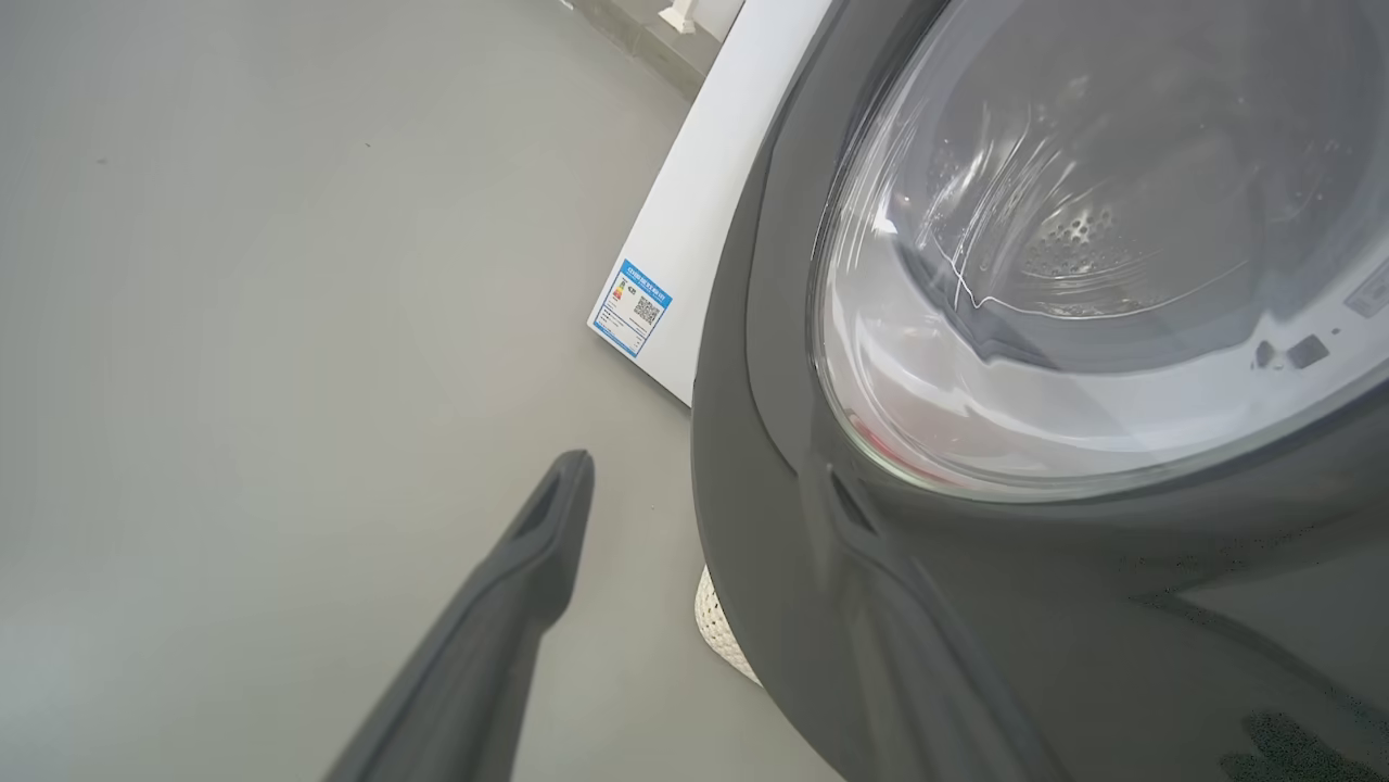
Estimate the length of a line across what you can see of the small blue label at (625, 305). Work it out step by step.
Actual size ≈ 6.4 cm
Edge pixels: (608, 294), (655, 325)
Size in the image = √((655 − 608)² + (325 − 294)²) = 56 px
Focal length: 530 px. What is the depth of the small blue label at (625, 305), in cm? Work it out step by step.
Distance = focal length × actual size / size in the image = 530 × 6.4 / 56 = 60.6 cm
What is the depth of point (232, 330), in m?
0.469
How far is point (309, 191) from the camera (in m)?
0.596
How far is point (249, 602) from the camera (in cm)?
36.5
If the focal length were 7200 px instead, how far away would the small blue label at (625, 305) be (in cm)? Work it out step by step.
Distance = focal length × actual size / size in the image = 7200 × 6.4 / 56 = 822.9 cm
